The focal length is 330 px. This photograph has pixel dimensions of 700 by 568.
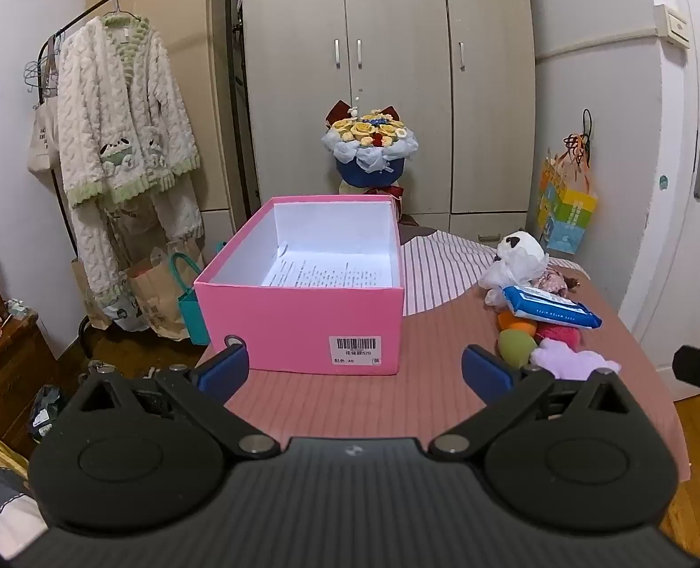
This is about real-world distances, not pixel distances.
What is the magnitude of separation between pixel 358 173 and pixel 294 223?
383 mm

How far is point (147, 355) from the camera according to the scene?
1282 mm

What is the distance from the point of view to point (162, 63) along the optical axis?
32.58 inches

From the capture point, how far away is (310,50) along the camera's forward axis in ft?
2.881

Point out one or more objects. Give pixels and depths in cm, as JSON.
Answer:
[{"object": "open pink box", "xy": [304, 316], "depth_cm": 30.0}, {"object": "printed sheet", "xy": [322, 273], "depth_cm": 51.8}]

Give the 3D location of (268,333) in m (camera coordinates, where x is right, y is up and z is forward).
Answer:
(-0.080, -0.049, 0.317)

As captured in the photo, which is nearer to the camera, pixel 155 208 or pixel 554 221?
pixel 554 221

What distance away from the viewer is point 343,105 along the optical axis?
0.866 m

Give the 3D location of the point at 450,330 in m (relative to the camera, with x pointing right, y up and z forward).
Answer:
(0.123, -0.058, 0.394)

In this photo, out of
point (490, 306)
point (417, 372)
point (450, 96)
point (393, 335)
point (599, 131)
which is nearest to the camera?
point (393, 335)

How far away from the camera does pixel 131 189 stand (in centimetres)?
82.1

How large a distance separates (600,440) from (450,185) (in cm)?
118.2

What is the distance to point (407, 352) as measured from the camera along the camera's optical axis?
367 millimetres

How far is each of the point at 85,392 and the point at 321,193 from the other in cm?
112.3

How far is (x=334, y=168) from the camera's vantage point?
1.091 metres

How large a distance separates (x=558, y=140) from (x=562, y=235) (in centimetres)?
38.4

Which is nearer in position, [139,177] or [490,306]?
[490,306]

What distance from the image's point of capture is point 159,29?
851 mm
